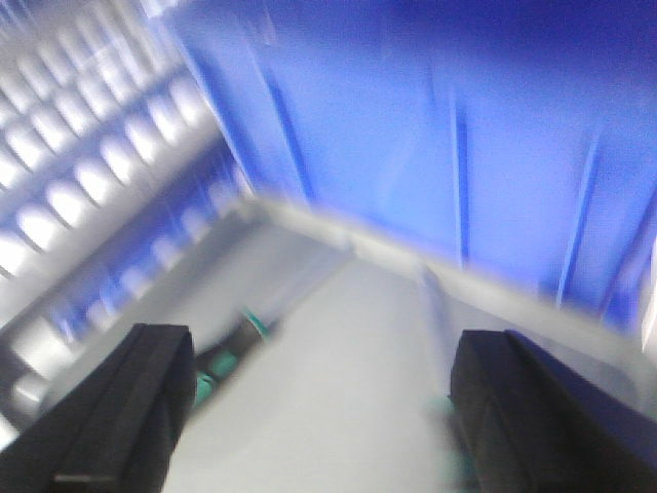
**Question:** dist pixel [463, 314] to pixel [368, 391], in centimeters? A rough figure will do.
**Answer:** That's roughly 9cm.

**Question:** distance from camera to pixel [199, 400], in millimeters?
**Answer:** I'd say 352mm.

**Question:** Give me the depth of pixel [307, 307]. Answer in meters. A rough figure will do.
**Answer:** 0.39m, roughly.

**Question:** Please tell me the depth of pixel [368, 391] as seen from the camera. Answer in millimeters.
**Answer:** Roughly 335mm from the viewpoint.

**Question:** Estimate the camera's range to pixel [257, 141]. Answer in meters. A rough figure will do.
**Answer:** That's 0.41m.

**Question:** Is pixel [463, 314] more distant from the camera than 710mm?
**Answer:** nope

